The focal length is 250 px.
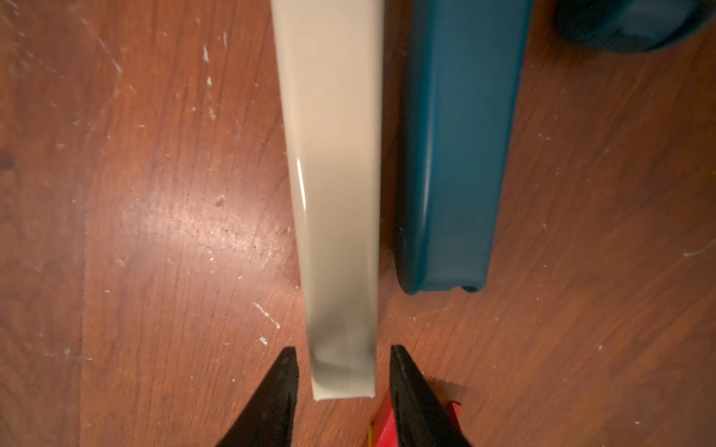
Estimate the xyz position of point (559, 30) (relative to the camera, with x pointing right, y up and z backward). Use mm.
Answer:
(75, 64, -90)

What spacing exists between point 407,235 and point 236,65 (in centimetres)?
8.6

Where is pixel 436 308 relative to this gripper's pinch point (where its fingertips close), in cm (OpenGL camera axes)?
(4.4, 0.8, -3.6)

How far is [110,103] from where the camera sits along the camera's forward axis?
9.6 cm

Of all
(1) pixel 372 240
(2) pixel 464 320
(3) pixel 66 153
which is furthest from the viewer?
(2) pixel 464 320

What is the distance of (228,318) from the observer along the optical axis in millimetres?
128

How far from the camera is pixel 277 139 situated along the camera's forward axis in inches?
4.01

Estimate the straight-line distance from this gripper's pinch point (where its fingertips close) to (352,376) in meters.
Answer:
0.006

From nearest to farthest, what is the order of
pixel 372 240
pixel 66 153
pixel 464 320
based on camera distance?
pixel 372 240
pixel 66 153
pixel 464 320

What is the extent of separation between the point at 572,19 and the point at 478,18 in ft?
0.16

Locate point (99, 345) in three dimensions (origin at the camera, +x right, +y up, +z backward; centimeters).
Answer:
(-13.1, -6.0, -13.0)

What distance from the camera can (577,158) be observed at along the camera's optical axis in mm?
109

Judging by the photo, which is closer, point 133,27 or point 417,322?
point 133,27

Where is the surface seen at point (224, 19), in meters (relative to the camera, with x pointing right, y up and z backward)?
(-0.045, 0.067, -0.089)

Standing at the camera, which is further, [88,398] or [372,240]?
[88,398]

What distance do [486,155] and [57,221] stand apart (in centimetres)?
17.2

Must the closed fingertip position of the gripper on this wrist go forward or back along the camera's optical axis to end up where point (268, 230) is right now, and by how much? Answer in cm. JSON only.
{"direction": "forward", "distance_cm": 1.9}

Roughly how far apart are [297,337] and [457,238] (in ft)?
0.32

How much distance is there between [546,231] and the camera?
0.392 ft

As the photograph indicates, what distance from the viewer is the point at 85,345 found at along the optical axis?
0.424ft

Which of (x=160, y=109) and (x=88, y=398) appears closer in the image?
(x=160, y=109)

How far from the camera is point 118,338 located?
0.424 ft

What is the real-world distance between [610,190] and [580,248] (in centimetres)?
2.7

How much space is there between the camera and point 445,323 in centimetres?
13.4

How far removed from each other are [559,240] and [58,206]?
0.23 meters

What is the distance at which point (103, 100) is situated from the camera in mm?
95

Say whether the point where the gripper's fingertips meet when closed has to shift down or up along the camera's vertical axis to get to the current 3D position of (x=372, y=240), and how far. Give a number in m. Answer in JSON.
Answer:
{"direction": "up", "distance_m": 0.045}
